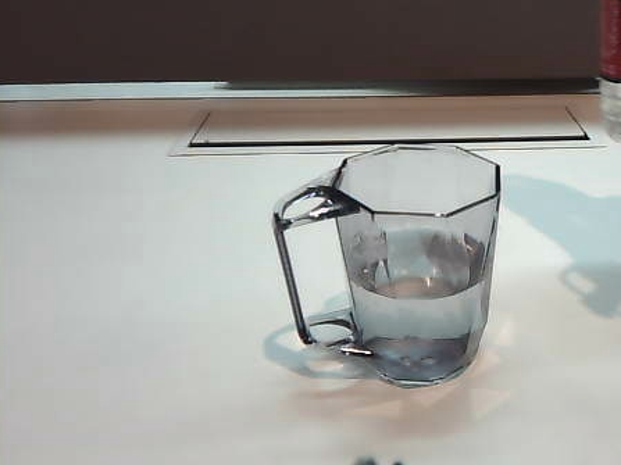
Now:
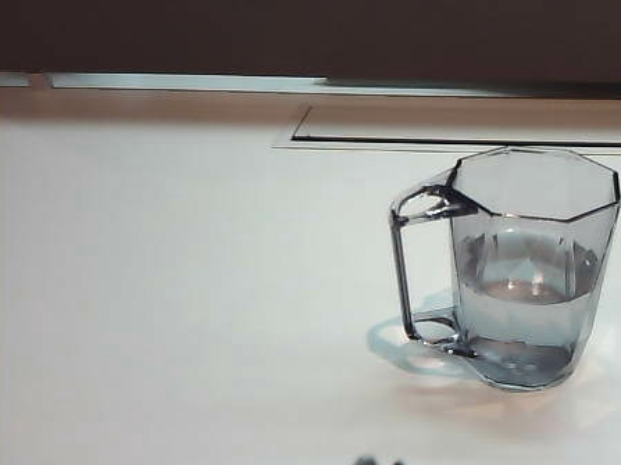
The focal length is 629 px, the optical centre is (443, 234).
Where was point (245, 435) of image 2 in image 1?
[133, 457]
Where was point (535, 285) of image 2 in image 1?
[428, 280]
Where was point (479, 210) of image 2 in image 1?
[361, 209]
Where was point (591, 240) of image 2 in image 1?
[478, 232]
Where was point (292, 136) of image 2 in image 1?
[190, 143]
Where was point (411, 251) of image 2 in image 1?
[311, 255]
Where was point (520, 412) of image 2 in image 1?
[420, 407]
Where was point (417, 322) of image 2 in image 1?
[313, 326]
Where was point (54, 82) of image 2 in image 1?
out of view
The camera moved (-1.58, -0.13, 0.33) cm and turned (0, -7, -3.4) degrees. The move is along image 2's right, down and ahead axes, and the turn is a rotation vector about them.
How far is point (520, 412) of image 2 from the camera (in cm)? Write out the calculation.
In image 1: (420, 407)
Lens distortion: small
Corrected for the turn = (420, 407) rotated by (0, 7, 3.4) degrees = (487, 408)
Shift in x = 487 - 520 = -33 px
Pixels from centre = 487 - 443 = 44 px
Depth = (focal length * move right - pixels from centre * move ahead) / shift = (629 * (-1.58) - 44 * 0.33) / (-33) = (-993.82 - 14.52) / (-33) = -1008.34 / (-33) = 30.6 cm
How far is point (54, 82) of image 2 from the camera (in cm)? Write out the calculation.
In image 1: out of view, so can't triangulate
Depth by eye: about 72.2 cm
